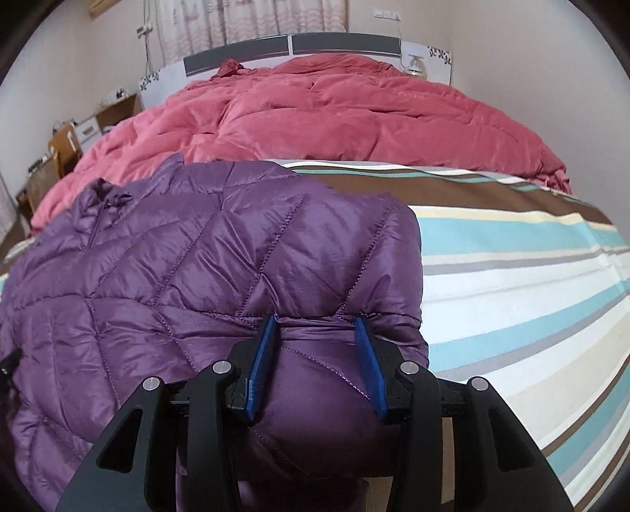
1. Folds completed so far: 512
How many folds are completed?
512 folds have been completed so far.
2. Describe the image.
A black gripper with blue-padded fingers is at a quilted purple jacket on a bed with a striped sheet, with a puffy red cover lying further back near the headboard.
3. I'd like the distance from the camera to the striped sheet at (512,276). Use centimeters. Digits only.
15.1
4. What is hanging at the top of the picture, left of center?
It is a light-colored patterned curtain.
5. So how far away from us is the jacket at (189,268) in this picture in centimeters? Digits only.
12.6
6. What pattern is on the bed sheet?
The sheet has stripes in brown, light blue, white, grey and cream.
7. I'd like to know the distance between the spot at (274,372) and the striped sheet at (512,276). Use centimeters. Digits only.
19.1
